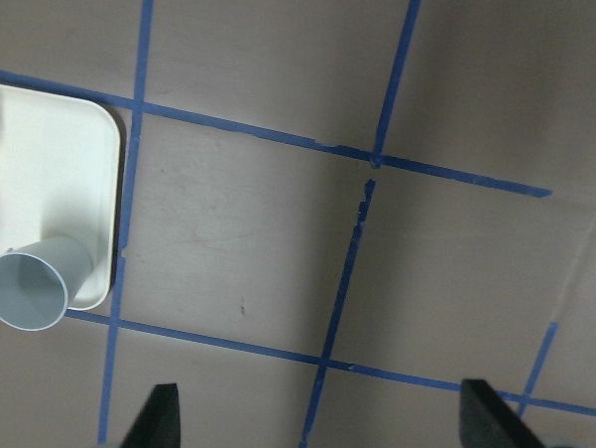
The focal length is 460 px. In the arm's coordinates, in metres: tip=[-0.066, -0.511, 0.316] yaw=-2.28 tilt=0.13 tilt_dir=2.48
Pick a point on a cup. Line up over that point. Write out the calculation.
Cup: pixel (33, 283)
Going straight down, the gripper lands at: (293, 205)
Error right in the image: about -0.269 m
Error up in the image: about -0.071 m
Image right, in the arm's axes = (cos(yaw), sin(yaw)) = (cos(-2.28), sin(-2.28)) = (-0.651, -0.759)
Image up, in the arm's axes = (-sin(yaw), cos(yaw)) = (0.759, -0.651)
Move = error right * image right + error up * image up = -0.269 * (-0.651, -0.759) + (-0.071) * (0.759, -0.651) = (0.121, 0.250) m
Goal = tip + move = (-0.066, -0.511) + (0.121, 0.250) = (0.055, -0.261) m
Length of the move = sqrt(0.121^2 + 0.250^2) = 0.278 m
Lined up already (within 0.02 m)? 0.278 >= 0.02, so no
